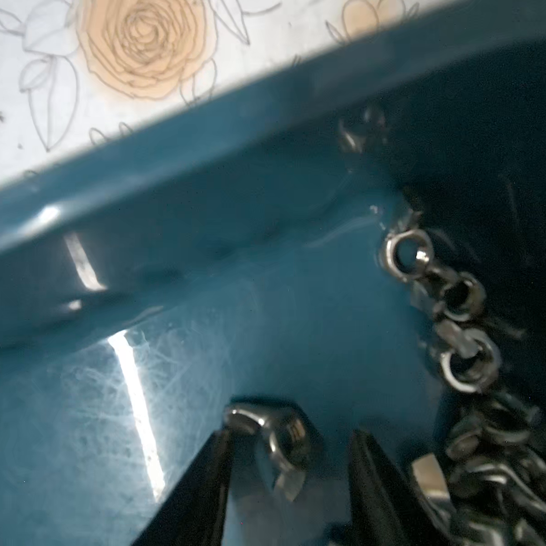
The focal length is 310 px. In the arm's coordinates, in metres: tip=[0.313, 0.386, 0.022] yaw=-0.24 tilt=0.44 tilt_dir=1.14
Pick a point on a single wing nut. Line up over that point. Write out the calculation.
Single wing nut: at (284, 438)
Where the gripper would land: (291, 448)
Error right in the picture ~ -0.002 m
Error up in the picture ~ 0.003 m
Picture right, in the arm's axes = (cos(yaw), sin(yaw)) = (cos(-0.24), sin(-0.24)) = (0.971, -0.238)
Picture up, in the arm's axes = (-sin(yaw), cos(yaw)) = (0.238, 0.971)
Move = error right * picture right + error up * picture up = -0.002 * (0.971, -0.238) + 0.003 * (0.238, 0.971) = (-0.001, 0.003) m
New position = tip + move = (0.313, 0.386) + (-0.001, 0.003) = (0.312, 0.389) m
Distance to move = sqrt((-0.001)**2 + 0.003**2) = 0.003 m
Lined up before the move (within 0.02 m)? 0.003 < 0.02, so yes
